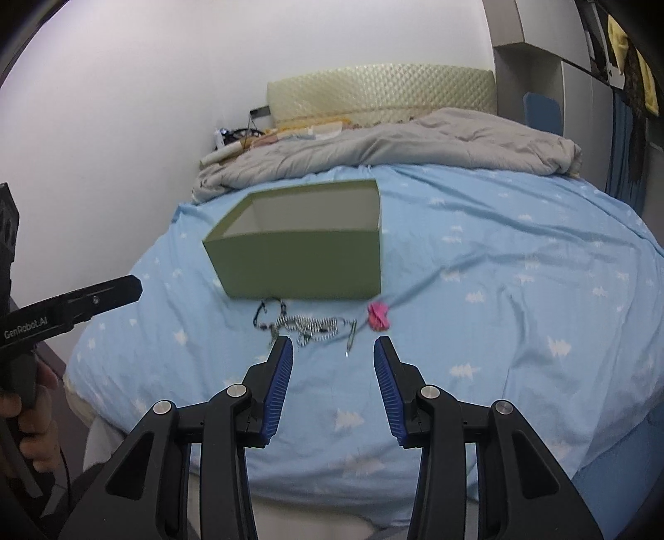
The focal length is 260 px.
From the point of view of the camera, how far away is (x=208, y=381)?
269 mm

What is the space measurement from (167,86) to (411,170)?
1.574 metres

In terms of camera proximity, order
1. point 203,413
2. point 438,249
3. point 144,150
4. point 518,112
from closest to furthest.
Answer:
point 203,413
point 438,249
point 144,150
point 518,112

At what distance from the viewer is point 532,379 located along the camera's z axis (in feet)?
0.628

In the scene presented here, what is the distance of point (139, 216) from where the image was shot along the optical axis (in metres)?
1.031

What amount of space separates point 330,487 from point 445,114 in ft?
5.097

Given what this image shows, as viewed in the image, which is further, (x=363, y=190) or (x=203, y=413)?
(x=363, y=190)

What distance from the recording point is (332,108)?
1.585m

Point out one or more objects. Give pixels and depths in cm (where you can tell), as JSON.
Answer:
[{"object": "small metal clip", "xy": [352, 334], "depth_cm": 29.5}, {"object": "tangled silver bead chain", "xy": [311, 326]}]

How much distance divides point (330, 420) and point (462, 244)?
350 millimetres

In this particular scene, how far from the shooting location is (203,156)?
1539mm

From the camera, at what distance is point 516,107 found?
1277 millimetres

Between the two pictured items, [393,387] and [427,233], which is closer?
[393,387]

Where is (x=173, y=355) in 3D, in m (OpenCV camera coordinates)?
(-0.225, 0.112, 0.306)

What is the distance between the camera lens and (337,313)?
332 mm

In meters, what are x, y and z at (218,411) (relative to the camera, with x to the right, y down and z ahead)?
(-0.033, 0.040, 0.064)

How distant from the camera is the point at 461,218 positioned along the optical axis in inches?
18.36

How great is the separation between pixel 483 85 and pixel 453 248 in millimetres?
1890
